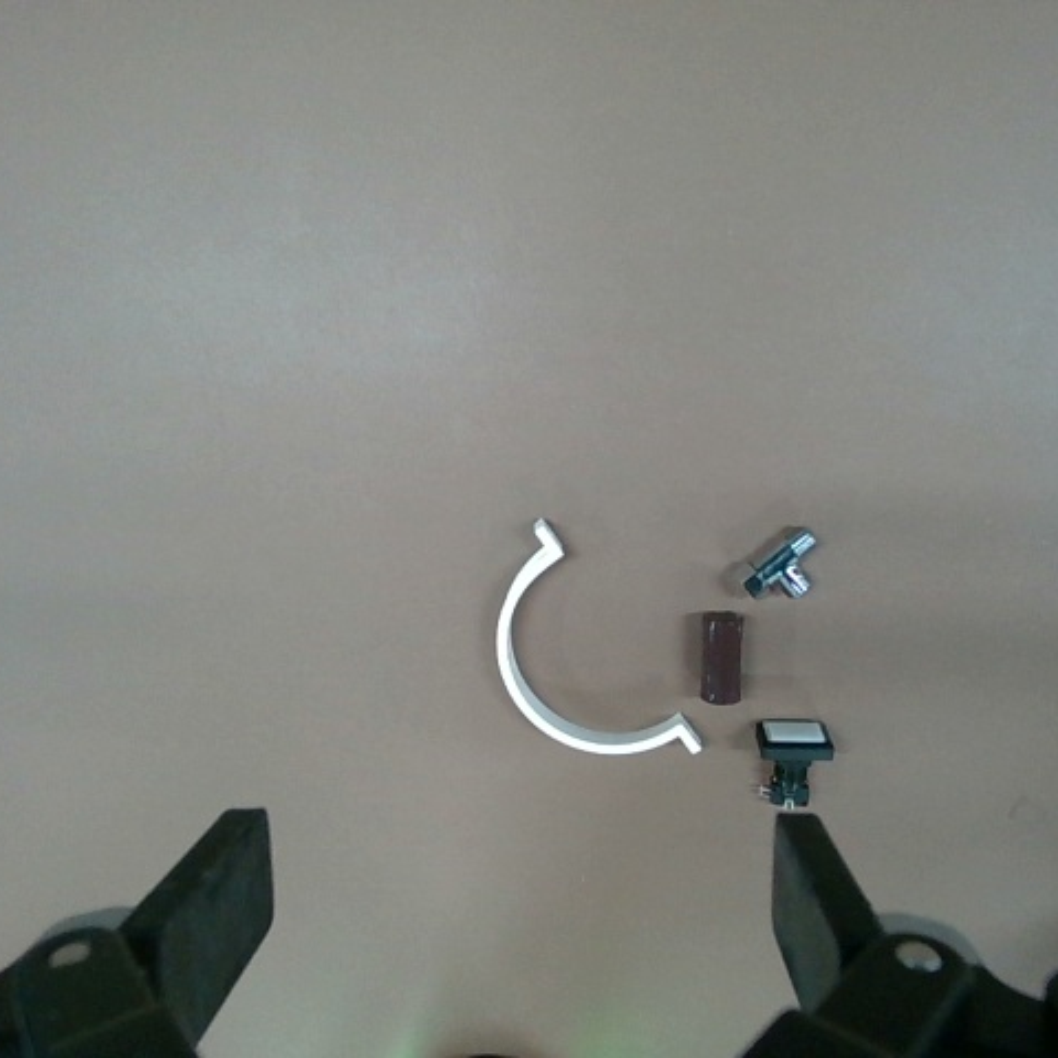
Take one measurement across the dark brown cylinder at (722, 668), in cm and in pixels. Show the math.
Real size ≈ 6.5 cm
Opposite edges: (722, 611), (722, 704)
Size in pixels = 704 - 611 = 93 px
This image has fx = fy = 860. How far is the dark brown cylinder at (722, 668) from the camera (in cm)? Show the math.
Distance from the camera = focal length · real size / size in pixels = 860 · 6.5 / 93 = 60.1 cm
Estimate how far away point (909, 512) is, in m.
0.596
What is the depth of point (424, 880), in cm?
66.2
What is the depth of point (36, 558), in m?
0.629
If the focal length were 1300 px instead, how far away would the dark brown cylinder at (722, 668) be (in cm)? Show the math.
Distance from the camera = focal length · real size / size in pixels = 1300 · 6.5 / 93 = 90.9 cm
